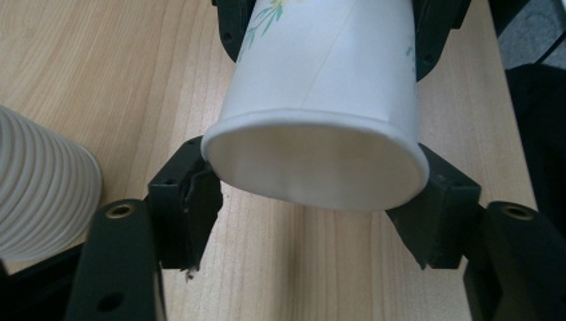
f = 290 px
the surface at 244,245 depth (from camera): 15.9 centimeters
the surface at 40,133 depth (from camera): 14.3 centimeters
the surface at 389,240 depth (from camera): 15.6 centimeters
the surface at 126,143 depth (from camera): 18.4 centimeters
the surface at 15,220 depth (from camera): 12.6 centimeters
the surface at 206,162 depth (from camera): 8.1 centimeters
